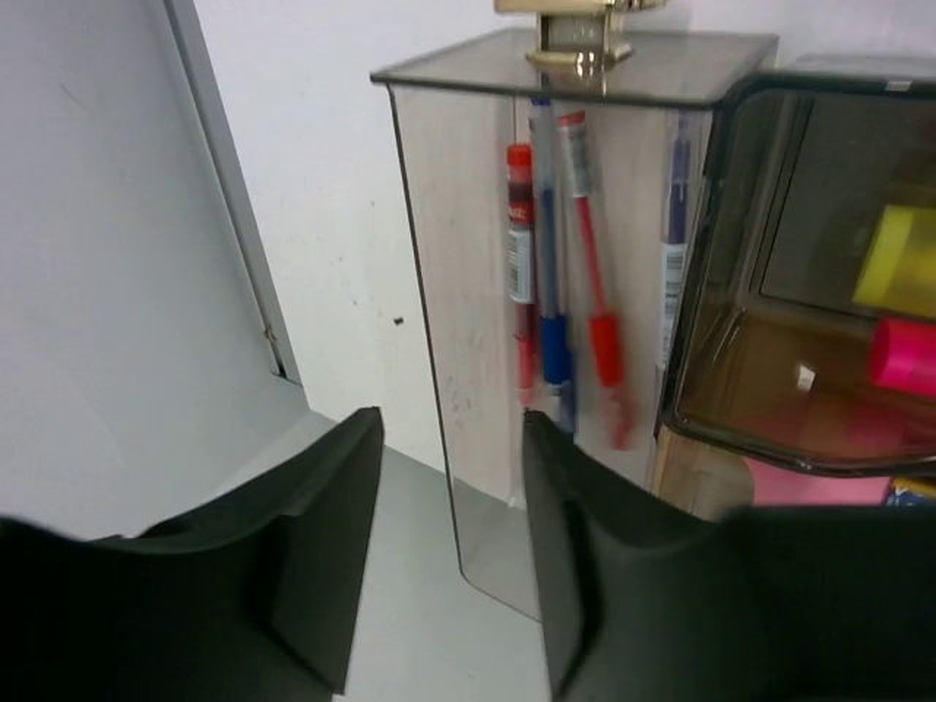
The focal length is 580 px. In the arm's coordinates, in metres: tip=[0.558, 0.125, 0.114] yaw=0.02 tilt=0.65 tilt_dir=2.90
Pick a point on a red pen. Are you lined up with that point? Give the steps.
Red pen: pixel (593, 278)
Spot straight below the gripper: (601, 269)
Offset right in the image ≈ -0.002 m
Offset up in the image ≈ -0.004 m
Image right, in the arm's axes = (cos(yaw), sin(yaw)) = (cos(0.02), sin(0.02)) = (1.000, 0.020)
Image up, in the arm's axes = (-sin(yaw), cos(yaw)) = (-0.020, 1.000)
Move = offset right × image right + offset up × image up = -0.002 × (1.000, 0.020) + (-0.004) × (-0.020, 1.000) = (-0.002, -0.004) m
Target = tip + move = (0.558, 0.125) + (-0.002, -0.004) = (0.556, 0.121) m
Length of the move = √((-0.002)² + (-0.004)²) = 0.004 m
Lined up (within 0.02 m)? 0.004 < 0.02, so yes
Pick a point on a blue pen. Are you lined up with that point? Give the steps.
Blue pen: pixel (549, 293)
Spot straight below the gripper: (601, 269)
Offset right in the image ≈ -0.016 m
Offset up in the image ≈ -0.013 m
Image right, in the arm's axes = (cos(yaw), sin(yaw)) = (cos(0.02), sin(0.02)) = (1.000, 0.020)
Image up, in the arm's axes = (-sin(yaw), cos(yaw)) = (-0.020, 1.000)
Move = offset right × image right + offset up × image up = -0.016 × (1.000, 0.020) + (-0.013) × (-0.020, 1.000) = (-0.016, -0.013) m
Target = tip + move = (0.558, 0.125) + (-0.016, -0.013) = (0.542, 0.112) m
Length of the move = √((-0.016)² + (-0.013)²) = 0.021 m
Lined up (within 0.02 m)? 0.021 ≥ 0.02, so no
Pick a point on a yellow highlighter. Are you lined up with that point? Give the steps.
Yellow highlighter: pixel (895, 256)
Spot straight below the gripper: (601, 269)
Offset right in the image ≈ 0.078 m
Offset up in the image ≈ 0.039 m
Image right, in the arm's axes = (cos(yaw), sin(yaw)) = (cos(0.02), sin(0.02)) = (1.000, 0.020)
Image up, in the arm's axes = (-sin(yaw), cos(yaw)) = (-0.020, 1.000)
Move = offset right × image right + offset up × image up = 0.078 × (1.000, 0.020) + 0.039 × (-0.020, 1.000) = (0.077, 0.041) m
Target = tip + move = (0.558, 0.125) + (0.077, 0.041) = (0.635, 0.166) m
Length of the move = √(0.077² + 0.041²) = 0.087 m
Lined up (within 0.02 m)? 0.087 ≥ 0.02, so no
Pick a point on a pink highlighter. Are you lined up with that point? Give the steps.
Pink highlighter: pixel (907, 351)
Spot straight below the gripper: (601, 269)
Offset right in the image ≈ 0.089 m
Offset up in the image ≈ 0.024 m, after correcting for the viewing angle (in raw pixels, the point is below the landing spot)
Image right, in the arm's axes = (cos(yaw), sin(yaw)) = (cos(0.02), sin(0.02)) = (1.000, 0.020)
Image up, in the arm's axes = (-sin(yaw), cos(yaw)) = (-0.020, 1.000)
Move = offset right × image right + offset up × image up = 0.089 × (1.000, 0.020) + 0.024 × (-0.020, 1.000) = (0.089, 0.026) m
Target = tip + move = (0.558, 0.125) + (0.089, 0.026) = (0.647, 0.151) m
Length of the move = √(0.089² + 0.026²) = 0.093 m
Lined up (within 0.02 m)? 0.093 ≥ 0.02, so no
